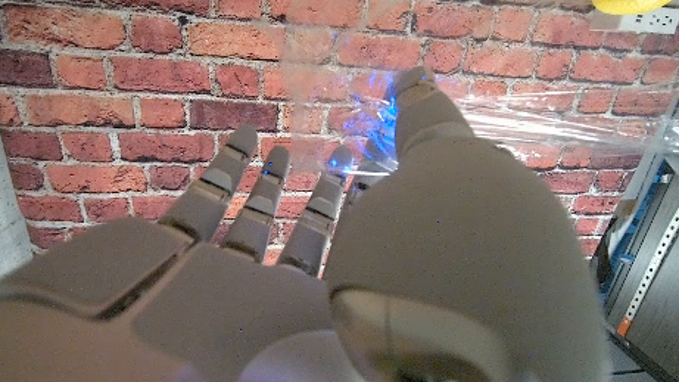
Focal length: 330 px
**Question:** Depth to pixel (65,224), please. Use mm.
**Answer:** Roughly 696 millimeters.

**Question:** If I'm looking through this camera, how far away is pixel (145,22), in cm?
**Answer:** Roughly 58.6 centimeters.

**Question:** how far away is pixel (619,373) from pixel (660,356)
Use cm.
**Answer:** Roughly 21.5 centimeters.

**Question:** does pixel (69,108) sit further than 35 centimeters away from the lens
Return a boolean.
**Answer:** True

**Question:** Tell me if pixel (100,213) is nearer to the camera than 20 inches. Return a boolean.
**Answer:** False

